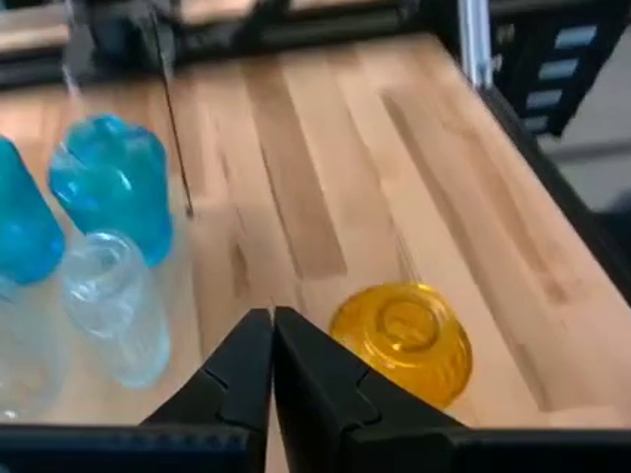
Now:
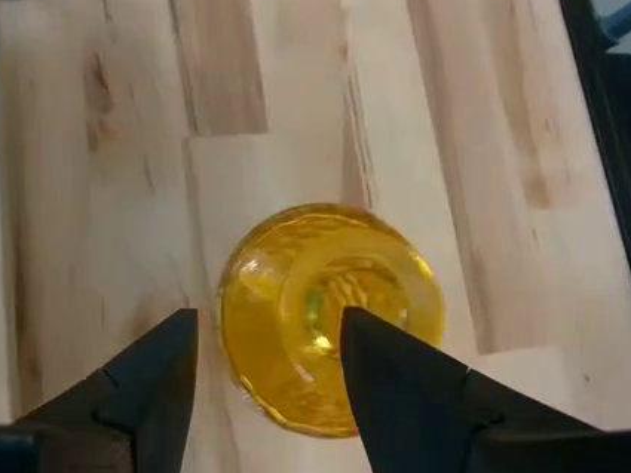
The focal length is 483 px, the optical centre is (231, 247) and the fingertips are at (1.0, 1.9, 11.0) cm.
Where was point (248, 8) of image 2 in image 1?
[325, 208]
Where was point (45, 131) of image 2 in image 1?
[209, 288]
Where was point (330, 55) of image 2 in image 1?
[383, 226]
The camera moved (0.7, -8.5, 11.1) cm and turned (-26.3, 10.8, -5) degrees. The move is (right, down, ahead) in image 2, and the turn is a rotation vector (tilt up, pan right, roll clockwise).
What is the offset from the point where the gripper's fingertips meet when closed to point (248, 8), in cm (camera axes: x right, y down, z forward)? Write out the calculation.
Match in image 1: (325, 208)
Lens distortion: small
With the camera's turn undone = (325, 208) rotated by (26.3, -10.8, 5) degrees = (253, -33)
Parallax in y = -33 − 8 = -41 px
Pixels from centre = -33 − 247 = -280 px
Depth = (focal length × move down − pixels from centre × move ahead) ÷ parallax = (483 × (-8.5) − (-280) × 11.1) ÷ (-41) = (-4105.5 − (-3108)) ÷ (-41) = -997.5 ÷ (-41) = 24.3 cm
Right of the camera = (x − centre x) × depth ÷ focal length = (248 − 231) × 24.3 ÷ 483 = 0.9 cm
Down from the camera = (y − centre y) × depth ÷ focal length = (8 − 247) × 24.3 ÷ 483 = -12.0 cm
Offset = (right, down, depth) − fingertips = (0.9, -12.0, 24.3) − (1.0, 1.9, 11.0) = (-0.1, -13.9, 13.3) cm
If I closed now, would that point be between the fingertips? no
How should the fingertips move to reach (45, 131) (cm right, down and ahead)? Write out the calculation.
Match in image 1: (209, 288)
Lens distortion: small
With the camera's turn undone = (209, 288) rotated by (26.3, -10.8, 5) degrees = (116, 48)
Parallax in y = 48 − 131 = -83 px
Pixels from centre = 48 − 247 = -199 px
Depth = (focal length × move down − pixels from centre × move ahead) ÷ parallax = (483 × (-8.5) − (-199) × 11.1) ÷ (-83) = (-4105.5 − (-2208.9)) ÷ (-83) = -1896.6 ÷ (-83) = 22.9 cm
Right of the camera = (x − centre x) × depth ÷ focal length = (45 − 231) × 22.9 ÷ 483 = -8.8 cm
Down from the camera = (y − centre y) × depth ÷ focal length = (131 − 247) × 22.9 ÷ 483 = -5.5 cm
Offset = (right, down, depth) − fingertips = (-8.8, -5.5, 22.9) − (1.0, 1.9, 11.0) = (-9.8, -7.4, 11.9) cm
If I closed now, would that point be between the fingertips? no
